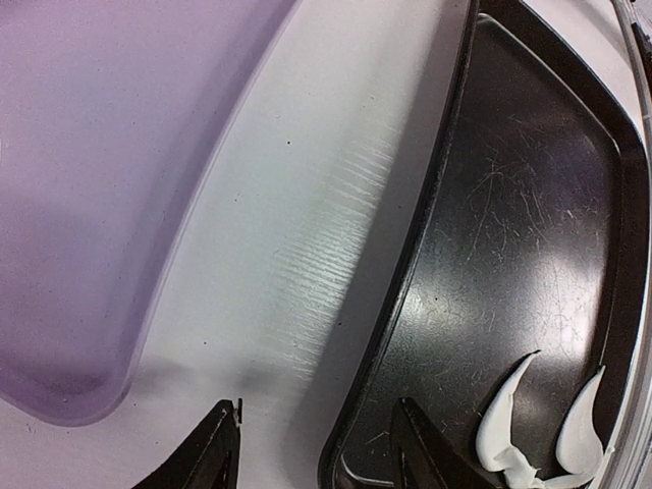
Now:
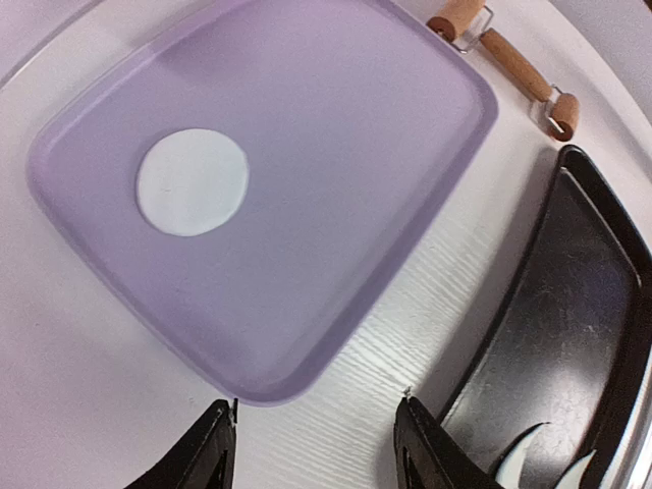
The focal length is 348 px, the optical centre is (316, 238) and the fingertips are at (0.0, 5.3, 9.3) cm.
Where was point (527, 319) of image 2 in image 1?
[475, 216]
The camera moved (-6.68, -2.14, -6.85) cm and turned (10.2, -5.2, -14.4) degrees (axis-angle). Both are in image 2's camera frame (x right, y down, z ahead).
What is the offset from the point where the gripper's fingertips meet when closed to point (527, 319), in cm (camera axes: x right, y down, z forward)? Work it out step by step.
Match in image 1: (475, 216)
Lens distortion: too large to triangulate
Depth ≈ 22.9 cm
Right of the camera ≈ 16.3 cm
Down from the camera ≈ 6.2 cm
Offset = (right, down, depth) - fingertips = (16.3, 6.2, 22.9) - (0.0, 5.3, 9.3) = (16.3, 0.9, 13.6) cm
Between the fingers? no
